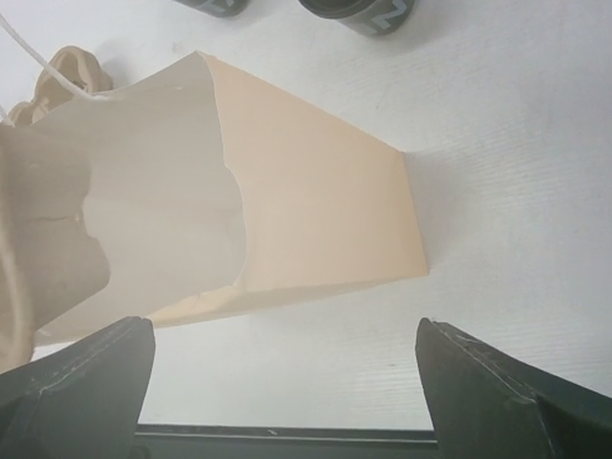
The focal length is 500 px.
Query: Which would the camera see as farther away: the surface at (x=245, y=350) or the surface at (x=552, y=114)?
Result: The surface at (x=245, y=350) is further.
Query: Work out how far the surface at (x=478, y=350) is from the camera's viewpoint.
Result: I'd estimate 4.2 inches.
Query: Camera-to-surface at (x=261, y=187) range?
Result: Its depth is about 10.0 inches.
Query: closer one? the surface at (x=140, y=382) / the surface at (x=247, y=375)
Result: The surface at (x=140, y=382), it seems.
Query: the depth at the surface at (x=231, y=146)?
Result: It's roughly 9.3 inches from the lens.
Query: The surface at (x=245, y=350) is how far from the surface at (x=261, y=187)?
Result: Estimated: 12.4 inches.
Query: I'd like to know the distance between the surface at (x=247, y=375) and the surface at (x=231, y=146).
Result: I get 13.8 inches.
